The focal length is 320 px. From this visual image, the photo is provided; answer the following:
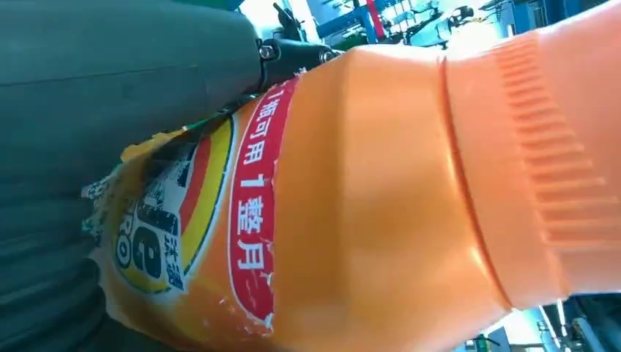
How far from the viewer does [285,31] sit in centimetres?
79.4
